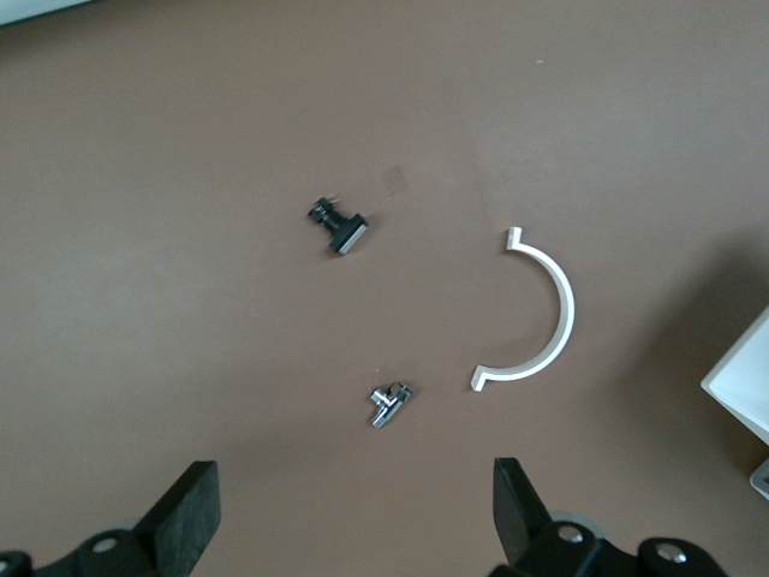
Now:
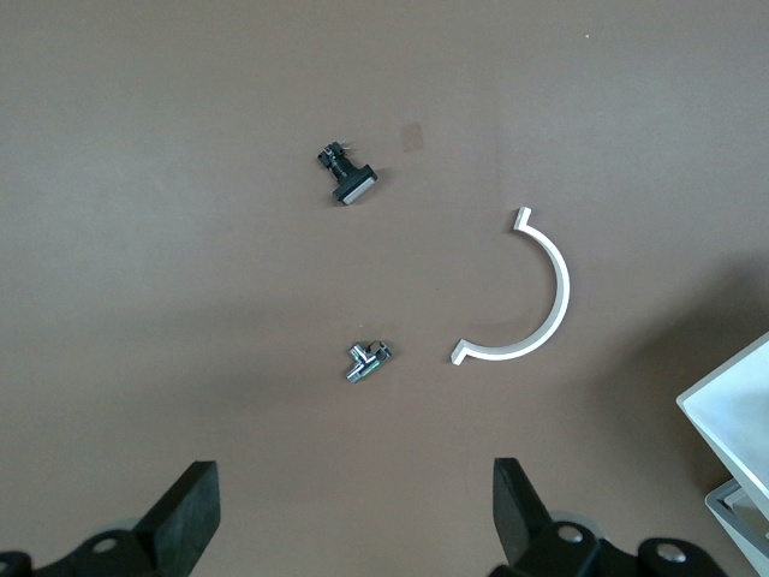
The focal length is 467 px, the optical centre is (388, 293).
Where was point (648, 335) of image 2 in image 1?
[657, 328]
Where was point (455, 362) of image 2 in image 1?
[477, 389]
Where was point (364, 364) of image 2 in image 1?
[387, 408]
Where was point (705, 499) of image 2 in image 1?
[751, 481]
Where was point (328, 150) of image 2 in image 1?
[318, 206]
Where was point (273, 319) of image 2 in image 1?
[289, 379]
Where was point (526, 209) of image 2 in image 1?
[516, 229]
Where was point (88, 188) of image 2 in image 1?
[88, 282]
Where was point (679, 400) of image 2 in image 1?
[704, 385]
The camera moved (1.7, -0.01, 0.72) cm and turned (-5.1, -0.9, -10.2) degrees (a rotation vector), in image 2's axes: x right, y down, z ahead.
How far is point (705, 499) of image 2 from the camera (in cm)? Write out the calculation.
Same point in image 1: (751, 481)
Lens distortion: small
Without the rotation = (751, 481) rotated by (5.1, 0.9, 10.2) degrees = (715, 496)
Shift in x = 715 − 705 = 10 px
Pixels from centre = 715 − 388 = 327 px
Depth = (focal length × move right − pixels from centre × move ahead) ÷ shift = (467 × 1.7 − 327 × 0.72) ÷ 10 = (793.9 − 235.44) ÷ 10 = 558.46 ÷ 10 = 55.8 cm
